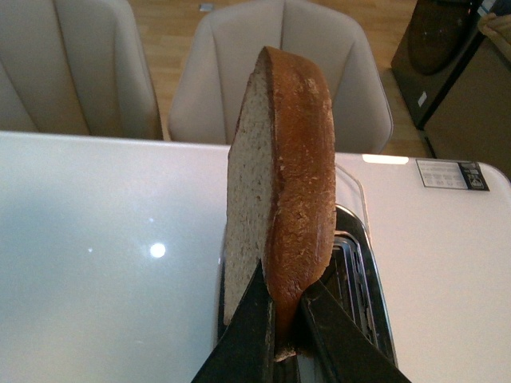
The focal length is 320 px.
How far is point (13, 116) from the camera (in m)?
0.770
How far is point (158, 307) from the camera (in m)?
0.461
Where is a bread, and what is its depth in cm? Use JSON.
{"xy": [281, 171], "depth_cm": 8.0}
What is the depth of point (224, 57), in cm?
67.3
